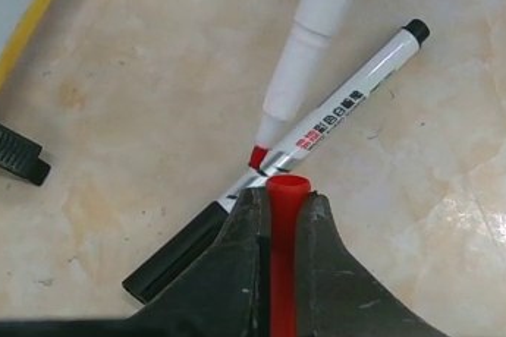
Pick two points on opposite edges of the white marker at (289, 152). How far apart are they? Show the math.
Physical span ~ 14.0 cm
Opposite edges: (133, 294), (427, 28)
Span in pixels = sqrt((427 - 133)**2 + (294 - 28)**2) = 396 px
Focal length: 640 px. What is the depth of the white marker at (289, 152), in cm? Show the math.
Depth = focal length * physical span / span in pixels = 640 * 14.0 / 396 = 22.6 cm
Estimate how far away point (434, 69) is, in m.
0.24
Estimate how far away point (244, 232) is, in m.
0.12
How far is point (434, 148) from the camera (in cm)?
22.4
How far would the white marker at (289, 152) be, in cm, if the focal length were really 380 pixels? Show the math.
Depth = focal length * physical span / span in pixels = 380 * 14.0 / 396 = 13.4 cm
